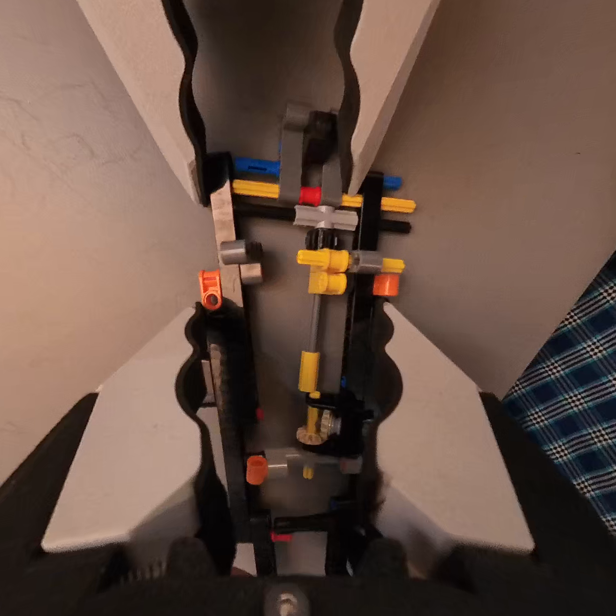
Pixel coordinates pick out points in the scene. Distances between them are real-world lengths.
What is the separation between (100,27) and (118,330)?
0.096 meters

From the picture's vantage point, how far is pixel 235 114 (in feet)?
0.488

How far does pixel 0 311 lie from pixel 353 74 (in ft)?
0.489

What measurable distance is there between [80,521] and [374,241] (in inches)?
5.11

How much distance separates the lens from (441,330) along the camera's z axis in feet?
0.555

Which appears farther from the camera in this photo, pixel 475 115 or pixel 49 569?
pixel 475 115

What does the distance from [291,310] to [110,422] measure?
0.091m

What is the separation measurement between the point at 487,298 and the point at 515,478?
11.4cm

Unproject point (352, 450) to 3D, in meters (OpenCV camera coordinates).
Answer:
(0.018, 0.060, 0.152)

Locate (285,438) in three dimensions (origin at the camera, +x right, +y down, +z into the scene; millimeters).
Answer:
(-10, 59, 162)

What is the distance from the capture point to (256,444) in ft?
0.527

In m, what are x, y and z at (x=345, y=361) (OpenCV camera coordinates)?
(0.015, 0.024, 0.158)

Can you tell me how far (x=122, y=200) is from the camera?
5.71 inches

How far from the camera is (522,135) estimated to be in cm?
16.6

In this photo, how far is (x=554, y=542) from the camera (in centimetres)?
5.9

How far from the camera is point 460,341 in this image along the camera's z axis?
0.171m

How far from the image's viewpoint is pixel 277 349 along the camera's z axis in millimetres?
159

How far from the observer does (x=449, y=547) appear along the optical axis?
0.058m

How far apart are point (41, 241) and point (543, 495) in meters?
0.172
